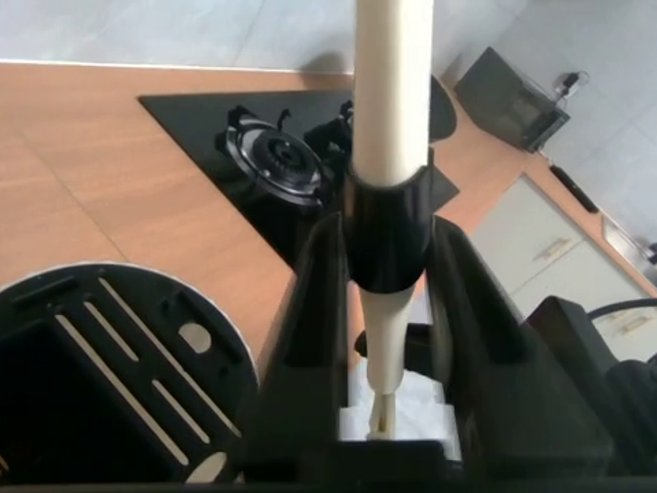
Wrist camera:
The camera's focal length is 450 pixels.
The vector from the spot at column 308, row 29 to the black hob located at column 281, row 144 has a length of 336 mm.
The spot at column 219, row 121 has a depth from the camera of 740 mm.
In this image, the depth of the black hob located at column 281, row 144 is roughly 763 mm.
The distance of the spot at column 129, row 321 from the spot at column 656, row 60 is about 1971 mm.
